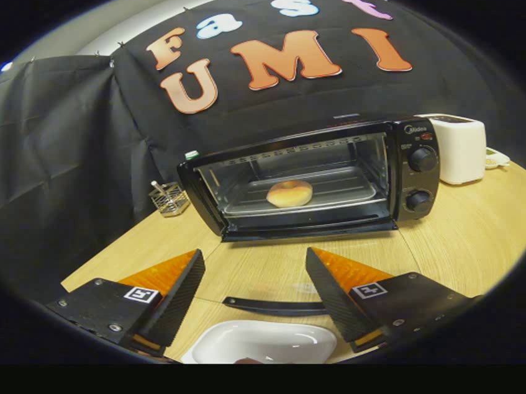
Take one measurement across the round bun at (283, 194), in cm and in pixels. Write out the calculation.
Real span ≈ 7.2 cm
Opposite edges: (266, 196), (312, 192)
Apparent span = √((312 - 266)² + (196 - 192)²) = 46 px
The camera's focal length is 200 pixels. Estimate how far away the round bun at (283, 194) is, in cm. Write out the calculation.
Distance from the camera = focal length · real span / apparent span = 200 · 7.2 / 46 = 31.3 cm
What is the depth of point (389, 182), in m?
0.215
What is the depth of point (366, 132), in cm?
20.4
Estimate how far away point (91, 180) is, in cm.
74.4
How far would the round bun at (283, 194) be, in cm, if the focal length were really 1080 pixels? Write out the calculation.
Distance from the camera = focal length · real span / apparent span = 1080 · 7.2 / 46 = 169.0 cm
